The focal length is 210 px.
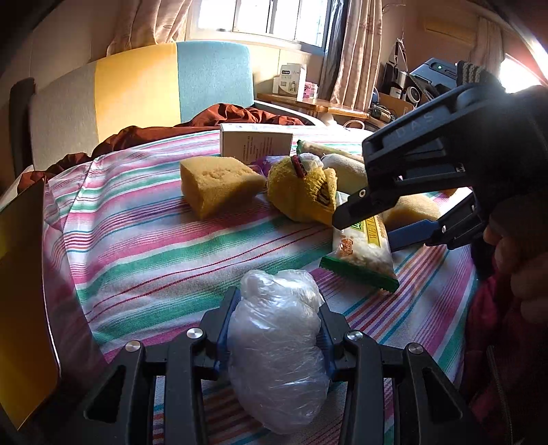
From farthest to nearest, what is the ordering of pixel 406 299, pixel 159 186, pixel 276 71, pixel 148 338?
1. pixel 276 71
2. pixel 159 186
3. pixel 406 299
4. pixel 148 338

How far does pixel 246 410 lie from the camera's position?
7.0 cm

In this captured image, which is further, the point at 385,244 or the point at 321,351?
the point at 385,244

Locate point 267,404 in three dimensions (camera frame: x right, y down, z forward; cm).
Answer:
(-0.2, 6.7, 6.6)

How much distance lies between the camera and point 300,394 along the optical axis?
67 mm

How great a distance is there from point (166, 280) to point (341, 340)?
11.0cm

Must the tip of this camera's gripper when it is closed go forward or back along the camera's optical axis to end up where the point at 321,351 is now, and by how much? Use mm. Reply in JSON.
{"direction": "back", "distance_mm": 51}

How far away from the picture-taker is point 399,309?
12.4 centimetres

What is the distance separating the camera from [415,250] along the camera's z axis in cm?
17.4

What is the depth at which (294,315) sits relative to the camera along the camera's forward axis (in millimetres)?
85

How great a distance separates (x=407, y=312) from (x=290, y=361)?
10.2cm

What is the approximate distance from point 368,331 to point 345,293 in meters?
0.032

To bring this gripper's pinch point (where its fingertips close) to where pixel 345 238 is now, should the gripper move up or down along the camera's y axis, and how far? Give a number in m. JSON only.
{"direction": "up", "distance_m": 0.036}

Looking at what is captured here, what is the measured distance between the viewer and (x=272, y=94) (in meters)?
1.103

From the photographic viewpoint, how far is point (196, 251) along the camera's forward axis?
0.147m

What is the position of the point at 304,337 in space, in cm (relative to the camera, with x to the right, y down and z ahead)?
(1.4, 4.1, 8.1)

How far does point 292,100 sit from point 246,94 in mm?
237

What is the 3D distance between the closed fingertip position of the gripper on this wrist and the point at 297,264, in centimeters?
3.1

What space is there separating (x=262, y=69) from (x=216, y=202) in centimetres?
138.9

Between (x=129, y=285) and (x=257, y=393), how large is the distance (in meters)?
0.106

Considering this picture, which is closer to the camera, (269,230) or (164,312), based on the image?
(164,312)

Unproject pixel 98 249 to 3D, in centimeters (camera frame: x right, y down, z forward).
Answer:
(-15.2, 0.9, 13.7)

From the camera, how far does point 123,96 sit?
0.540m

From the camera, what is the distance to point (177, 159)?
0.275m

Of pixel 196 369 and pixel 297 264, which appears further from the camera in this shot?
pixel 297 264

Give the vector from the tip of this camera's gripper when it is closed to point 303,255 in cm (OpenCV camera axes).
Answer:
(2.3, -2.3, 2.6)

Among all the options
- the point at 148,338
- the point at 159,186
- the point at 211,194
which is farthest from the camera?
the point at 159,186
